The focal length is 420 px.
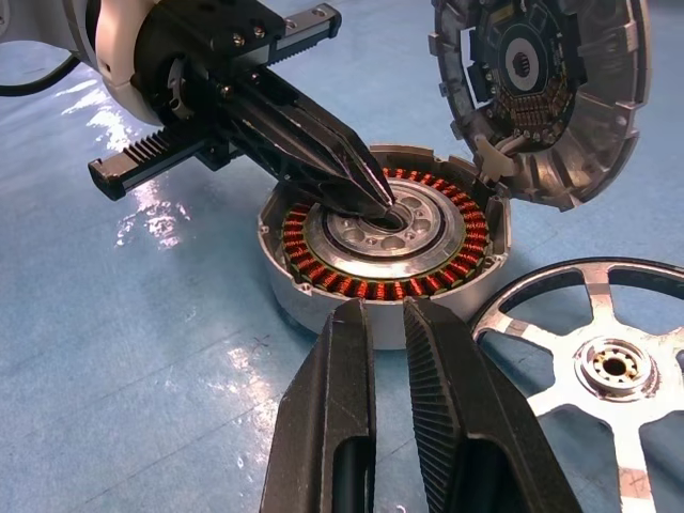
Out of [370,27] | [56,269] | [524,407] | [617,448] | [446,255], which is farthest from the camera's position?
[370,27]

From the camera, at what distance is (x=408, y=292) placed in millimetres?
147

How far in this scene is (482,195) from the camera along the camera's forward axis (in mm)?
172

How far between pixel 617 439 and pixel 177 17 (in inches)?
7.37

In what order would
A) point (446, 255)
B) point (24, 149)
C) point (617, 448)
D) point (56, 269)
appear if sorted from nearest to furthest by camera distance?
point (617, 448) < point (446, 255) < point (56, 269) < point (24, 149)

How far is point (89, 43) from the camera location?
0.549 feet

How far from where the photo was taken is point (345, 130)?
0.161 metres

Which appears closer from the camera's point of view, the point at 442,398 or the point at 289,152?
the point at 442,398

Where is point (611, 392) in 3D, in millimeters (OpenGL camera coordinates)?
(77, -37, -116)

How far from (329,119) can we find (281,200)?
37 millimetres

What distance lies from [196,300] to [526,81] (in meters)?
0.152

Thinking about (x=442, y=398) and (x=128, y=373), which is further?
(x=128, y=373)

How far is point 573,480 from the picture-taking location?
12.5 centimetres

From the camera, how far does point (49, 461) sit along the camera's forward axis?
5.55 inches

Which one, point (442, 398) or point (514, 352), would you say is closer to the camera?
point (442, 398)

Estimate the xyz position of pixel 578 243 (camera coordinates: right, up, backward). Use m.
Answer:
(0.110, 0.007, -0.190)

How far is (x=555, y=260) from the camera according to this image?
18.4 centimetres

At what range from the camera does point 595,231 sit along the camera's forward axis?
0.195m

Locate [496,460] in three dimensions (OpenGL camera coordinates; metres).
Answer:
(0.023, -0.029, -0.060)

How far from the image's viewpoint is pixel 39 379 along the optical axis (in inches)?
6.36

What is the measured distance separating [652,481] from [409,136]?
0.207 metres

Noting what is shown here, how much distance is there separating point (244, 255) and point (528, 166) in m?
0.127
